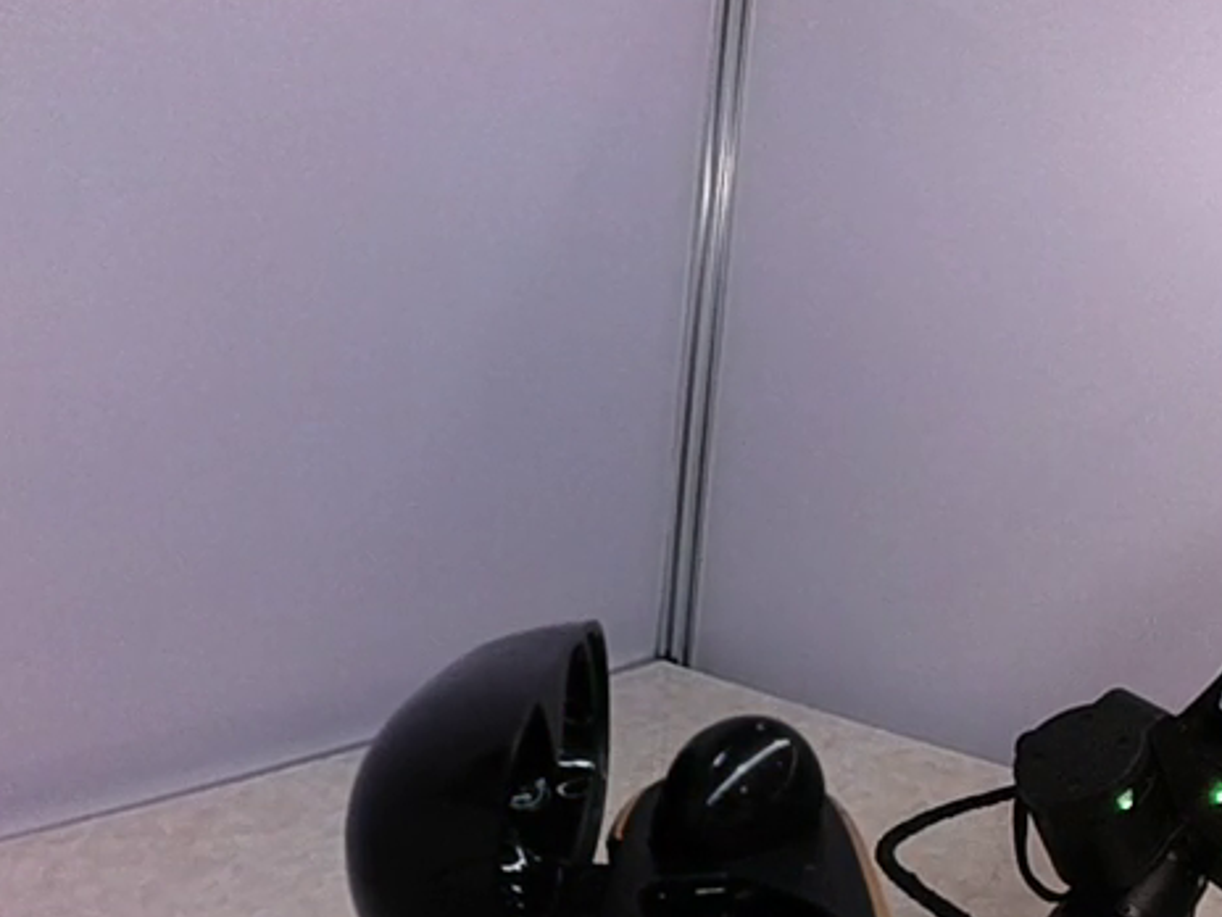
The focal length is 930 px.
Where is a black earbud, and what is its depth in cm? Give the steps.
Position in the image: (746, 786)
Opposite edges: (660, 806), (819, 767)
Size in pixels = sqrt((819 - 660)^2 + (806 - 767)^2) = 164 px
True size ≈ 1.5 cm
Distance = focal length * true size / size in pixels = 930 * 1.5 / 164 = 8.5 cm
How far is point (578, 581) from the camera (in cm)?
93.9
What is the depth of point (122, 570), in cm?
55.2
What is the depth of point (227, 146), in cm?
55.6
